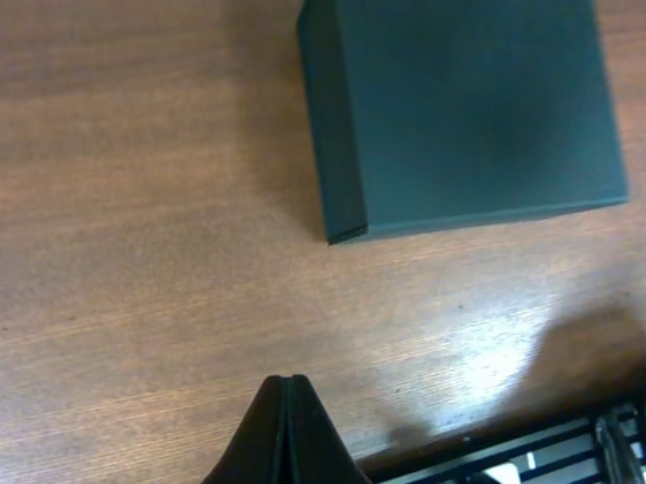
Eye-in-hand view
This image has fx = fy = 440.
[request] Which is closer to the camera if you compare point <409, 296> and point <37, 274>?
[reply] point <37, 274>
[request] Based on this photo, what's the distance between point <409, 296> and point <592, 156> (cm)?
[reply] 16.4cm
[request] What is the distance between the camera and point <303, 59> (cm)?
[reply] 34.4cm
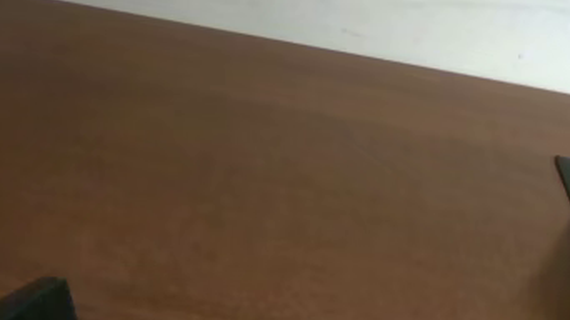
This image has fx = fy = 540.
[request] Which is closer to the camera if you compare point <44, 309> and point <382, 289>?
[reply] point <44, 309>
[request] Based on this photo, what's the distance between point <429, 140> and point <44, 309> (cm)?
[reply] 42.6cm
[request] What is the distance between the camera and point <429, 140> (cm)?
[reply] 48.1cm
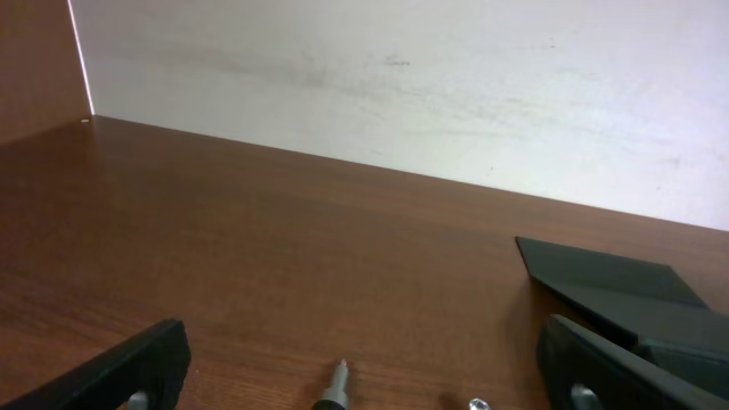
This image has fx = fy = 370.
[request] Which is closer to the camera if you compare point <440, 330> and point <556, 42>?
[reply] point <440, 330>
[request] Based on this photo, what's the distance between point <337, 271> and point <440, 330> (cm)?
[reply] 11.7cm
[request] What is the distance between the camera and point <199, 124> (cm)?
[reply] 63.2cm
